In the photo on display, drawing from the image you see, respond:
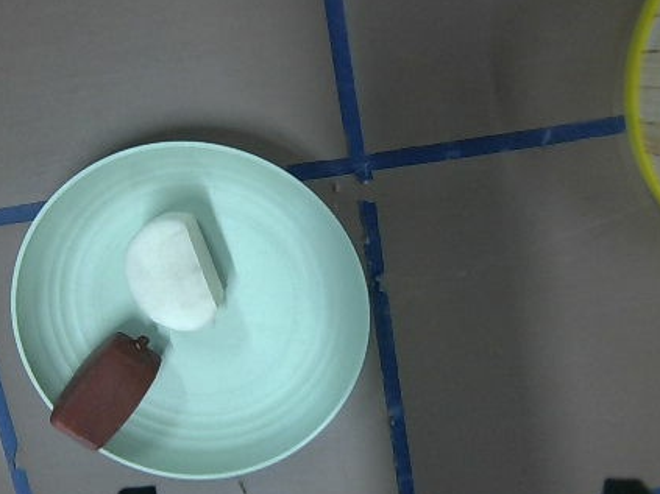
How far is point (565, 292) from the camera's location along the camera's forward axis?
433 mm

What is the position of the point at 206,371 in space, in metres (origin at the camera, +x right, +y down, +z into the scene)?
(-0.075, 0.076, 0.437)

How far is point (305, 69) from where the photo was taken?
1.306 feet

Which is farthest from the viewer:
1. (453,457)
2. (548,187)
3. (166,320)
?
(453,457)

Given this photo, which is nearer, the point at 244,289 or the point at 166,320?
the point at 166,320

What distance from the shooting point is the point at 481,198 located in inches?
16.46

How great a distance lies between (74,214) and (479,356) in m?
0.252

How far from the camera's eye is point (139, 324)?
42.9 centimetres

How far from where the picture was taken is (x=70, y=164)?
408 millimetres

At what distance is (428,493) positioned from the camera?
1.528 feet

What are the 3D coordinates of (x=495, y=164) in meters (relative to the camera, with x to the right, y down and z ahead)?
(0.094, -0.047, 0.413)

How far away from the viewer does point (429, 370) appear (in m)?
0.445

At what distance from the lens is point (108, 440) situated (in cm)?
39.8

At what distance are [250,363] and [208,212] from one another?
0.096 m

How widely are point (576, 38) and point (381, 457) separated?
0.275m

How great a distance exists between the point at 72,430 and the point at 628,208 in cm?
33.7

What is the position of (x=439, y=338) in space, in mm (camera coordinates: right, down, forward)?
(66, 56, 440)

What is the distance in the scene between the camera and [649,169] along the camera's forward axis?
399 millimetres

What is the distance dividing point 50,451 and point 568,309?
1.089ft

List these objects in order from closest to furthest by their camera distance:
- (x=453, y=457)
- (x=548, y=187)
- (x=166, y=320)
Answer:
(x=166, y=320), (x=548, y=187), (x=453, y=457)

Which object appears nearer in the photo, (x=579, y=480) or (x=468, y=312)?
(x=468, y=312)

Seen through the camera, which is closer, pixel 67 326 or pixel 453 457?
pixel 67 326

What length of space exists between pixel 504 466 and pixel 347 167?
8.53 inches
